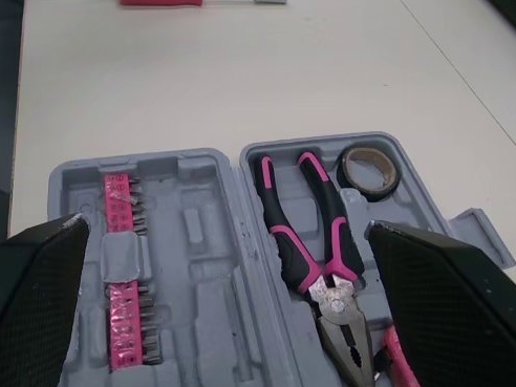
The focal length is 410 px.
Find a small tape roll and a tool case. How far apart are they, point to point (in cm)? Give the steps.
Small tape roll: pixel (370, 155), depth ≈ 29.4 cm
Tool case: pixel (246, 379), depth ≈ 20.8 cm
Offset across the image ≈ 15.8 cm
Depth offset = 29.4 - 20.8 = 8.6 cm
Distance = √(offset across the image² + depth offset²) = √(15.8² + 8.6²) = 18.0 cm
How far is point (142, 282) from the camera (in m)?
0.24
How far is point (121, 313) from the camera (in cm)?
22.0
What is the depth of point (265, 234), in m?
0.25
